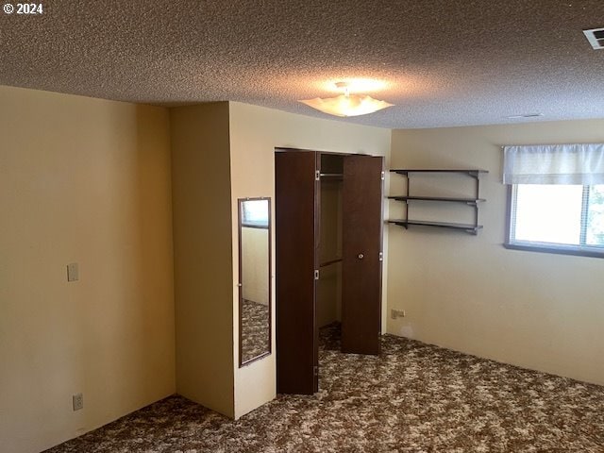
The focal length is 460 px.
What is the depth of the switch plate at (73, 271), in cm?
311.9
